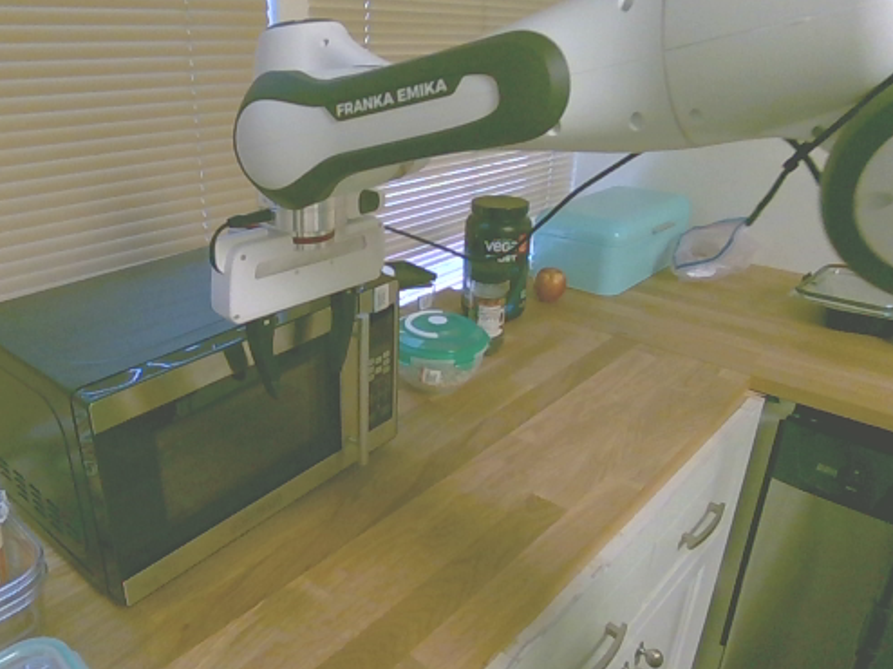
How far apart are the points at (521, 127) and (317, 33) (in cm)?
24.9
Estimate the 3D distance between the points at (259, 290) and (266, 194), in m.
0.144
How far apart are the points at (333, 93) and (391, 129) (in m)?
0.050
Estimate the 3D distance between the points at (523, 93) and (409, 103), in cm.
7.3
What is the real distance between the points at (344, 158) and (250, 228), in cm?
19.0
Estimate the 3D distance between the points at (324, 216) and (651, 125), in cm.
31.4
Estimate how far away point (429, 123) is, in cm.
45.1
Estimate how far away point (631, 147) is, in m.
0.441
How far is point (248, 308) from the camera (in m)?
0.670
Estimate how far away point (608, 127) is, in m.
0.425
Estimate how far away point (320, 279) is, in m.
0.721
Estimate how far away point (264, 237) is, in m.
0.658
